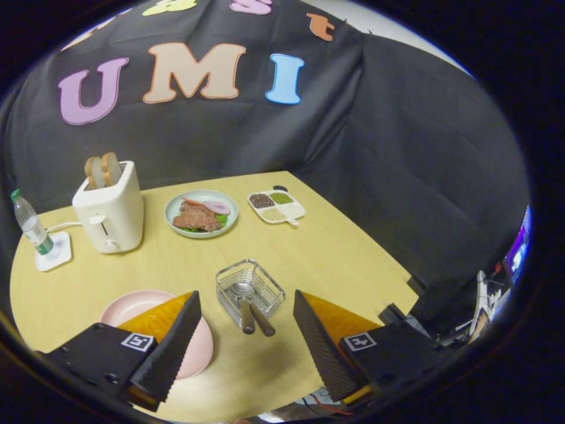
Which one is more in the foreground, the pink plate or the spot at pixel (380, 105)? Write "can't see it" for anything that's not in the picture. the pink plate
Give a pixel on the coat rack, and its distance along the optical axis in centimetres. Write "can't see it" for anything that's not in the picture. can't see it
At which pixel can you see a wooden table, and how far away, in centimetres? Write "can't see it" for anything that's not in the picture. (332, 259), 47 centimetres
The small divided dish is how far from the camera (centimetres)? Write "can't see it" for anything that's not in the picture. 58 centimetres
